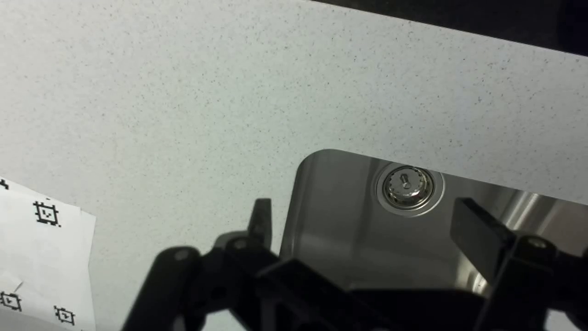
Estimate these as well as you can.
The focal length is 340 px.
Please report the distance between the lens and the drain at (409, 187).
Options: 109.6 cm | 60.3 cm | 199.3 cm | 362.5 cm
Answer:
60.3 cm
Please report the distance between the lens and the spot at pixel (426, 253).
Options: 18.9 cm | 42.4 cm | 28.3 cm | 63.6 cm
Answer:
63.6 cm
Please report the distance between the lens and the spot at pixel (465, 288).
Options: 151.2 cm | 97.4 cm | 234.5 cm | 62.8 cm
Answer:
62.8 cm
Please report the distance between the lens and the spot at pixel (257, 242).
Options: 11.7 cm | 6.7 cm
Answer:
11.7 cm
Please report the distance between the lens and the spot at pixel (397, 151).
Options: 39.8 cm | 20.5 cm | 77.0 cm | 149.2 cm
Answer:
39.8 cm
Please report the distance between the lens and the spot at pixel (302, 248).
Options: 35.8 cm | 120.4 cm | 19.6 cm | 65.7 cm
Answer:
65.7 cm
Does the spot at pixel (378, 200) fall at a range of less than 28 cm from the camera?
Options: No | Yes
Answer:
No
